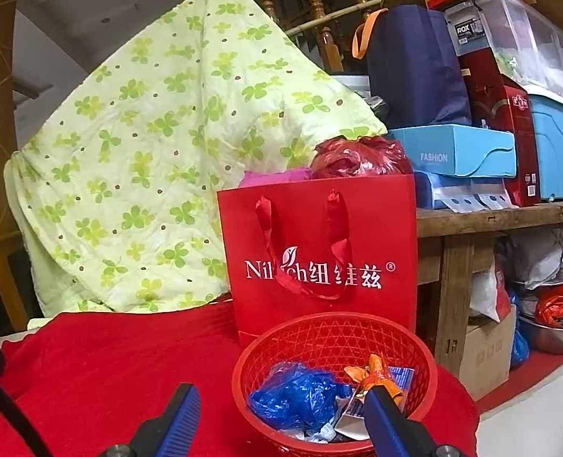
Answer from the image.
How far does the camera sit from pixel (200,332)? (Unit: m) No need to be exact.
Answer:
0.79
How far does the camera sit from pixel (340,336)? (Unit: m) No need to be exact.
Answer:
0.46
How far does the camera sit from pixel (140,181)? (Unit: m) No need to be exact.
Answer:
1.21
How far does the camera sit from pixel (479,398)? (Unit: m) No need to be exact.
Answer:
0.82
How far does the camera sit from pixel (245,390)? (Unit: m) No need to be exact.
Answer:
0.34
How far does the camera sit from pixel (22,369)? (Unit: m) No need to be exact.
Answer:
0.65
